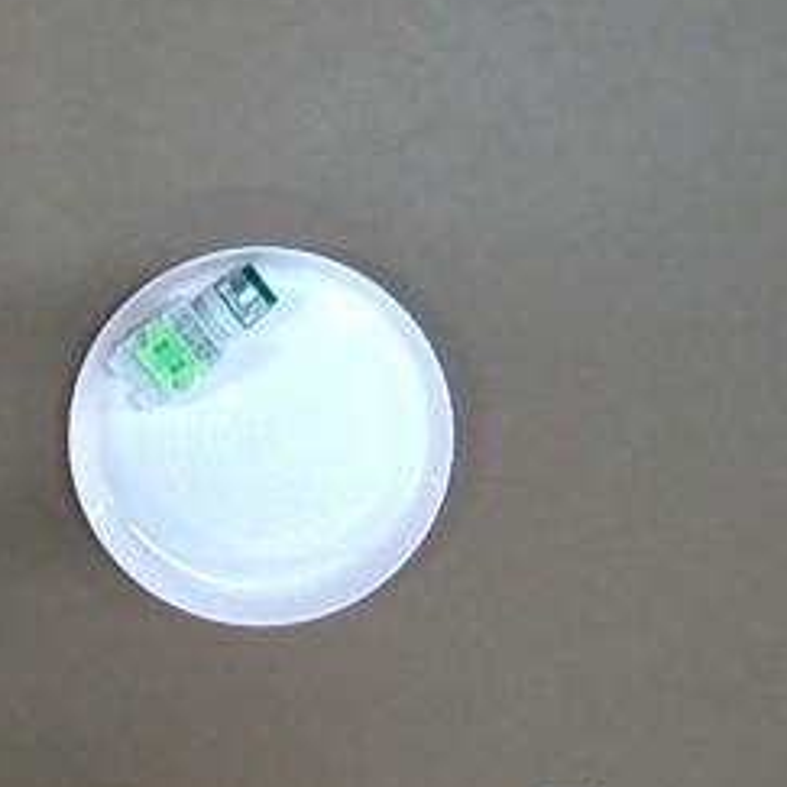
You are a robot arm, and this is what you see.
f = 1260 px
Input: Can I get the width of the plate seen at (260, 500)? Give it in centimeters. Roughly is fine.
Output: Roughly 19 cm.
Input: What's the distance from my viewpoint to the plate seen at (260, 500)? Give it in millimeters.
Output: Depth: 619 mm.
